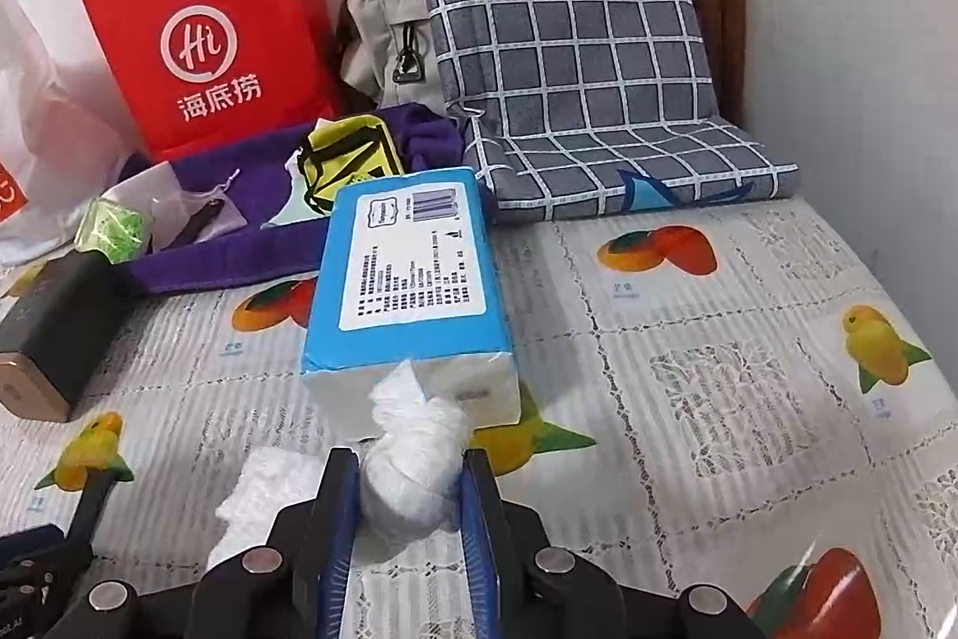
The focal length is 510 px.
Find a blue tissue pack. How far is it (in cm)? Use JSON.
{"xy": [408, 282], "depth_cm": 23.3}
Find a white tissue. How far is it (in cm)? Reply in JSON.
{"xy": [413, 464], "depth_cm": 11.1}
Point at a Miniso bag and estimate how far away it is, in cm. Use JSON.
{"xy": [29, 155], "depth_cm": 40.0}
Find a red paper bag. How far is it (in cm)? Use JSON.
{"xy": [212, 32], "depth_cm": 41.4}
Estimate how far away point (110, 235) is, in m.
0.384
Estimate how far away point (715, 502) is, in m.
0.181
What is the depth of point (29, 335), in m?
0.271
